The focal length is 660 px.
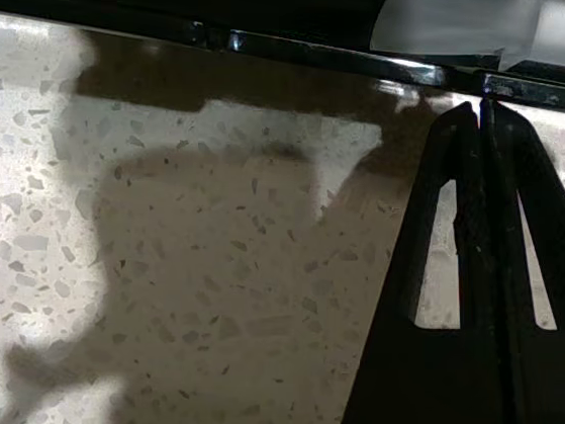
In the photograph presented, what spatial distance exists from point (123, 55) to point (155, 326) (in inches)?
2.57

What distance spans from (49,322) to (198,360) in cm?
3.6

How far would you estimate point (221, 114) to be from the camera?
0.530 ft

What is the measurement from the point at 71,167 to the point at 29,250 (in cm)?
2.2

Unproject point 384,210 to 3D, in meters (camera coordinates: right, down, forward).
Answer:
(0.026, 0.000, 0.165)

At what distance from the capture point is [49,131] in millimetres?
164

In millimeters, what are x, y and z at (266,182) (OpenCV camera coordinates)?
(-3, -7, 164)

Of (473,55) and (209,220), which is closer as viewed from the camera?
(473,55)

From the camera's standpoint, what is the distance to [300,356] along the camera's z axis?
17.2 centimetres

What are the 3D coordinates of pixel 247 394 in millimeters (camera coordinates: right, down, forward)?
(-8, 46, 175)

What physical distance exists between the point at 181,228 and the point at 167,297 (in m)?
0.017

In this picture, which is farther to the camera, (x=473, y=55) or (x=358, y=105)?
(x=358, y=105)

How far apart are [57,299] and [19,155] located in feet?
0.114

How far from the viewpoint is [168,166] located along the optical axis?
164 millimetres

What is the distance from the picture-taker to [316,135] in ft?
0.531

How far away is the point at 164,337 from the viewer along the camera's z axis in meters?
0.173

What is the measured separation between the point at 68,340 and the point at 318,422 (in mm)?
64

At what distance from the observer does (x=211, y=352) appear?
0.568 feet

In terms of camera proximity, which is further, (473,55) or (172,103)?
(172,103)

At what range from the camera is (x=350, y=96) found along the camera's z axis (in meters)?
0.159

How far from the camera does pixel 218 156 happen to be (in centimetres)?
16.4
